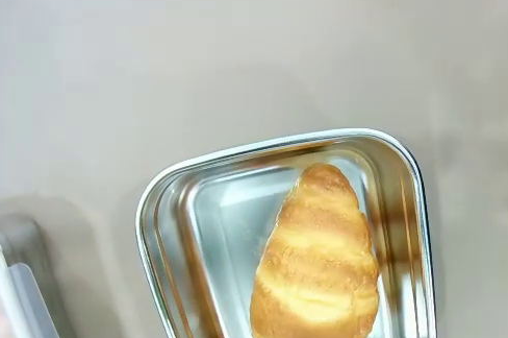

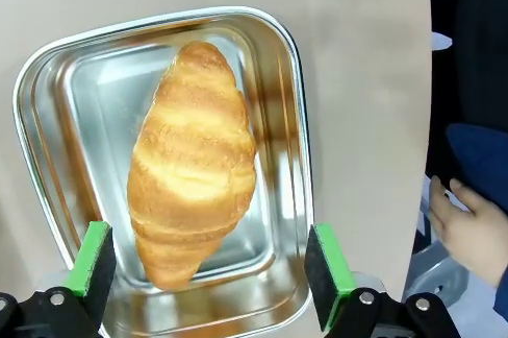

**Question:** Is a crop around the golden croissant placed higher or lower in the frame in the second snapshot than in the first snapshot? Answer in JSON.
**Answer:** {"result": "higher"}

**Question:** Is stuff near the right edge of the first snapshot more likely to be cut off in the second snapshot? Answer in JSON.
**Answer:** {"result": "no"}

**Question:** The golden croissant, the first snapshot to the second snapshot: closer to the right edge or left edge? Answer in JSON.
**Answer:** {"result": "left edge"}

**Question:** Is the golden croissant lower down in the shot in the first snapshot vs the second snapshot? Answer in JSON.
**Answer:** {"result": "yes"}

